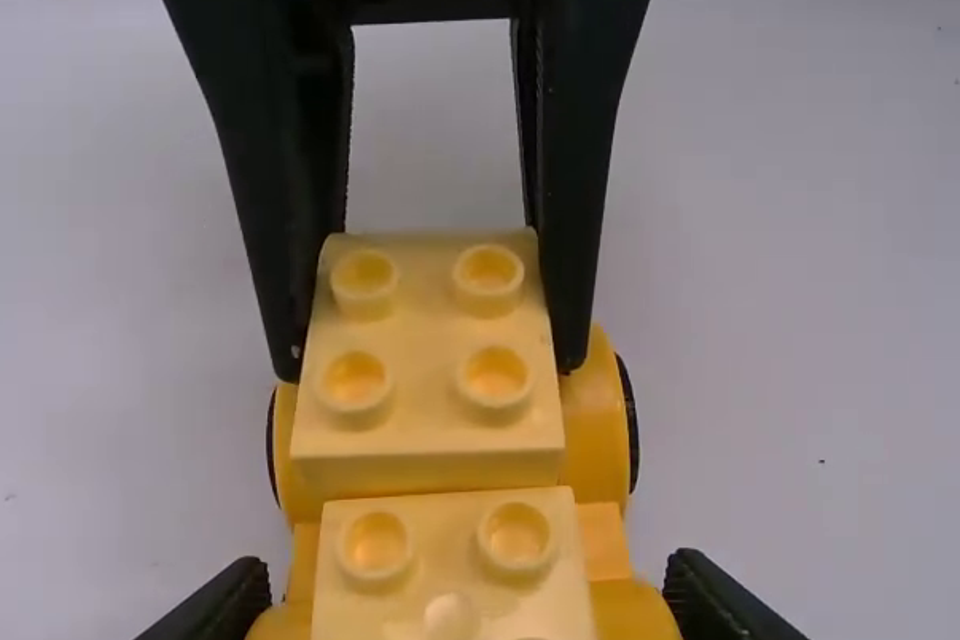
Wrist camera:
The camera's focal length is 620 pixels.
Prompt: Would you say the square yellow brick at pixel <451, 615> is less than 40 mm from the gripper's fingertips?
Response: Yes.

